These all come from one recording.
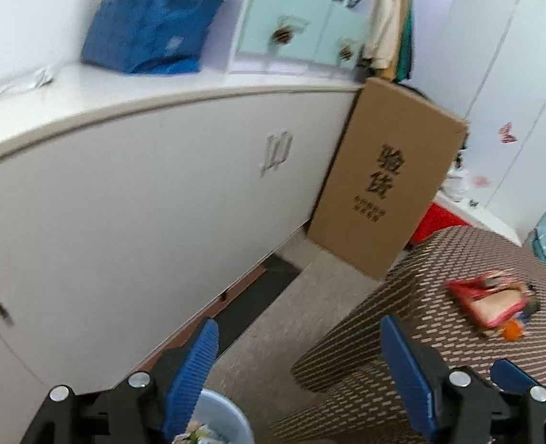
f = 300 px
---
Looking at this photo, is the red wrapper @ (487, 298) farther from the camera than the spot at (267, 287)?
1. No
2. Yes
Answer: 1. No
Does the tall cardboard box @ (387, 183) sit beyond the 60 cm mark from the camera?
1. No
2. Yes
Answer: 2. Yes
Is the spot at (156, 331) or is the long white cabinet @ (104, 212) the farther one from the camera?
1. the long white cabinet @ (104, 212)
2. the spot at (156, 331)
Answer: 2. the spot at (156, 331)
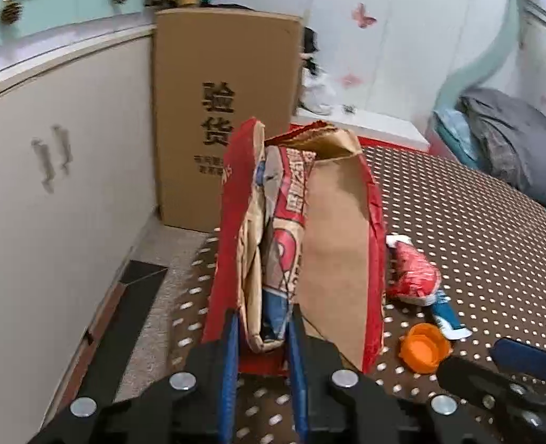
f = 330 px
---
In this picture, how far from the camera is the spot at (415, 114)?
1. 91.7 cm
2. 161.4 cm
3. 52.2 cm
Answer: 2. 161.4 cm
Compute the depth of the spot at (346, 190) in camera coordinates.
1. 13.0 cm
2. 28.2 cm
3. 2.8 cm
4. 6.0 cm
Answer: 1. 13.0 cm
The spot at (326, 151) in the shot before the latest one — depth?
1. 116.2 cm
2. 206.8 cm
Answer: 1. 116.2 cm
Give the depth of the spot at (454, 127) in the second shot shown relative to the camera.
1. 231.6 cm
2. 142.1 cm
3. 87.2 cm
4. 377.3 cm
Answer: 2. 142.1 cm
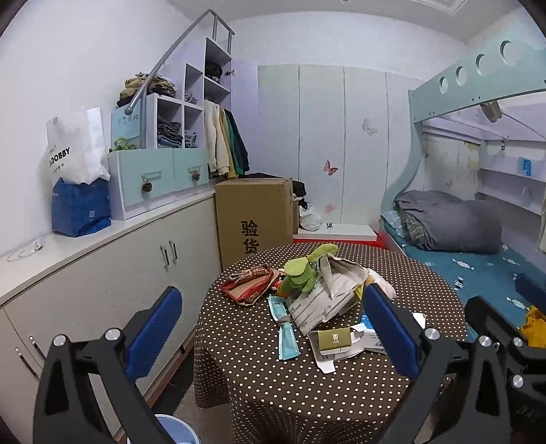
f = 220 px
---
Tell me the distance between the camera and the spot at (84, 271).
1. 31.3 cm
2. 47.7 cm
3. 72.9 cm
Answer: 2. 47.7 cm
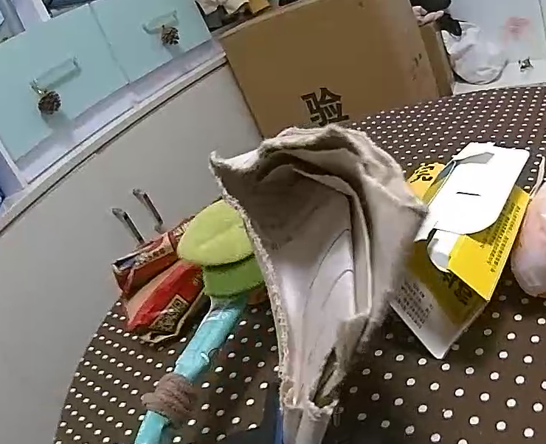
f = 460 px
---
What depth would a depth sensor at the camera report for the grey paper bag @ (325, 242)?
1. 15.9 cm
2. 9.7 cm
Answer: 2. 9.7 cm
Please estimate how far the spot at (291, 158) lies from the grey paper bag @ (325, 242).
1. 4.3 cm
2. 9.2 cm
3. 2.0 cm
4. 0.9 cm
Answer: 3. 2.0 cm
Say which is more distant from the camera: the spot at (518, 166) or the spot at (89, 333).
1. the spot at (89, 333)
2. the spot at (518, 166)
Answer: 1. the spot at (89, 333)
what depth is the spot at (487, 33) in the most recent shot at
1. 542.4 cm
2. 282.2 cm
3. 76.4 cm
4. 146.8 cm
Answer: 4. 146.8 cm
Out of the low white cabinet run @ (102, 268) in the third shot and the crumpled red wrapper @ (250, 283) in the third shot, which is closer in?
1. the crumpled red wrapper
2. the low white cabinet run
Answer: 1. the crumpled red wrapper
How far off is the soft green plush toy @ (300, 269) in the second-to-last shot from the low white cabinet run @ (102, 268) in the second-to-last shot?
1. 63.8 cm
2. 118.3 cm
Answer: 1. 63.8 cm
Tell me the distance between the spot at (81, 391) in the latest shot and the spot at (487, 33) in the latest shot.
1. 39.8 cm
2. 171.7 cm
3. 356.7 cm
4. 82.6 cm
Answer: 2. 171.7 cm
